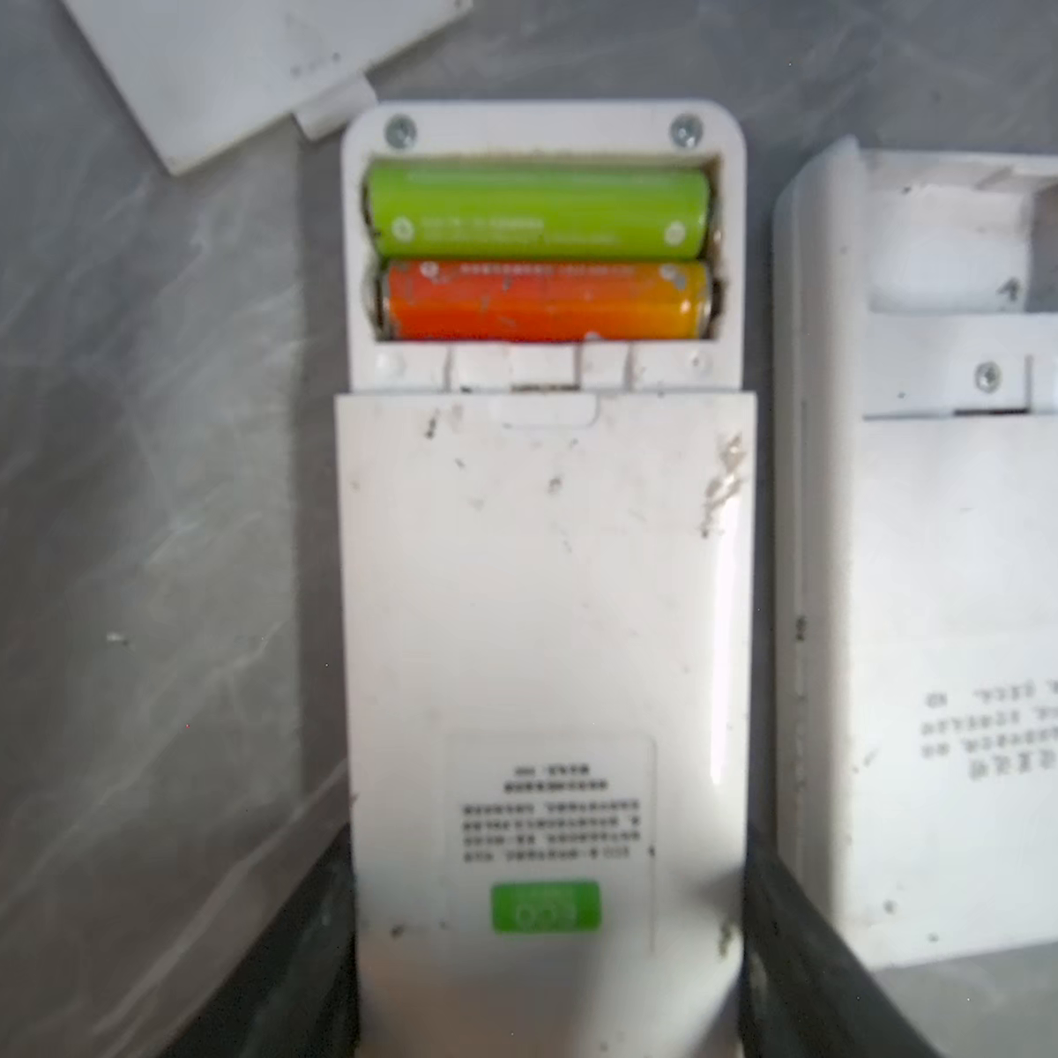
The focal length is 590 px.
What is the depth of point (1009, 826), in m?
0.10
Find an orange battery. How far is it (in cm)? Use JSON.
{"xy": [542, 301], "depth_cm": 7.6}
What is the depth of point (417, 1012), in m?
0.08
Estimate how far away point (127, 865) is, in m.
0.09
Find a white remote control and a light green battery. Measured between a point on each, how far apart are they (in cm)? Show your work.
White remote control: pixel (545, 585), depth ≈ 7.6 cm
Light green battery: pixel (536, 209), depth ≈ 7.5 cm
Difference in the image plane ≈ 4.5 cm
Depth difference = 7.6 − 7.5 = 0.1 cm
Distance = √(difference in the image plane² + depth difference²) = √(4.5² + 0.1²) = 4.5 cm
